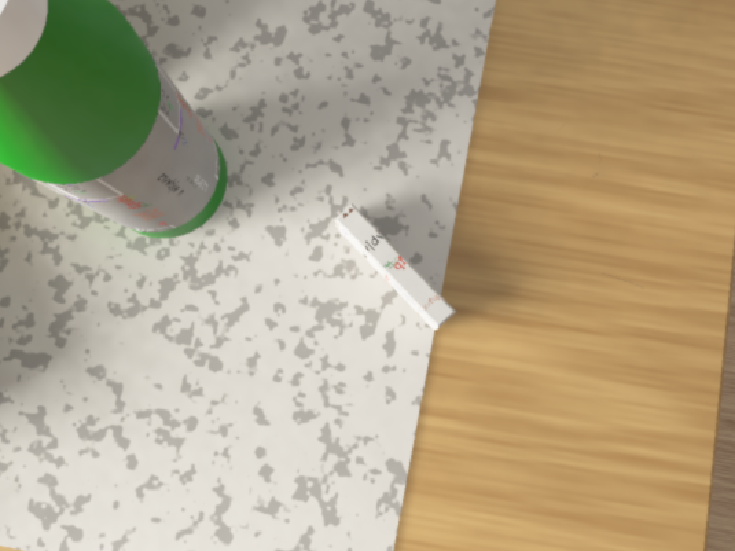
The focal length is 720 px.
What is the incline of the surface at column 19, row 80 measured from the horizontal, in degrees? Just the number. 71
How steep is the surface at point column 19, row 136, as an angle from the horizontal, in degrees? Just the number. 71
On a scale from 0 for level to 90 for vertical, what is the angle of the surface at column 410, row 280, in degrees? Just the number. 0
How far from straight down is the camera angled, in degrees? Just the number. 6
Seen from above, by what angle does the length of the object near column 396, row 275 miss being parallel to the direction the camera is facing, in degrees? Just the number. 43
